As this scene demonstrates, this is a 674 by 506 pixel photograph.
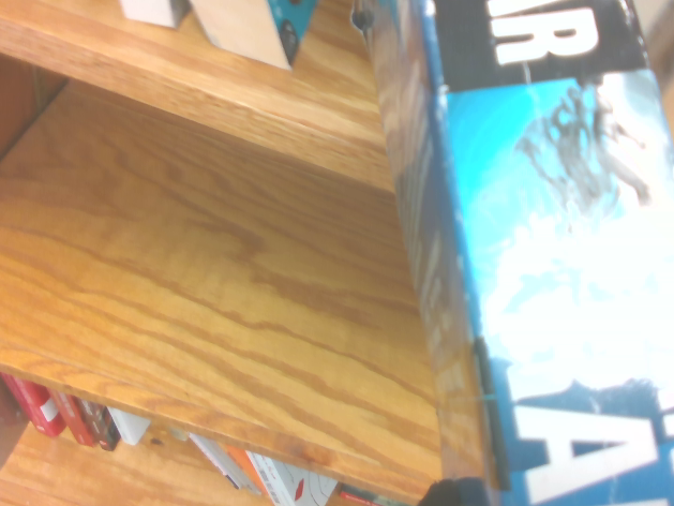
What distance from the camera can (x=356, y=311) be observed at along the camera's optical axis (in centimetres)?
63.2

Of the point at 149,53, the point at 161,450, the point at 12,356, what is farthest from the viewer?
the point at 161,450

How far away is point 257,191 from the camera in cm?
68.9

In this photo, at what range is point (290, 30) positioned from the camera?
0.29 meters

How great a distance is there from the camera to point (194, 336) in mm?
573

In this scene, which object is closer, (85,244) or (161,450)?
(85,244)

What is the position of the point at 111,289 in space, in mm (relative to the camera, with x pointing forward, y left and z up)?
(580, 199, -33)

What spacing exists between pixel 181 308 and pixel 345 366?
15.7 centimetres

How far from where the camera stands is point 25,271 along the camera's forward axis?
572mm

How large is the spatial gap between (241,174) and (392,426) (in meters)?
0.31

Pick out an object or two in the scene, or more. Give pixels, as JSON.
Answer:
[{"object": "book", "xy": [542, 264]}]

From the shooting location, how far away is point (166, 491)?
33.25 inches

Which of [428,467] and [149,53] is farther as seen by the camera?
[428,467]

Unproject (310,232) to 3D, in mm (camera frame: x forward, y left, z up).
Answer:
(675, 28, 22)

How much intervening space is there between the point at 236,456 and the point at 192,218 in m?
0.33

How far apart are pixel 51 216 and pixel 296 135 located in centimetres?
41.8

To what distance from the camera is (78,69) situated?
0.27 meters

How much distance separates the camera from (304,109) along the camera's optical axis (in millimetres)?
278
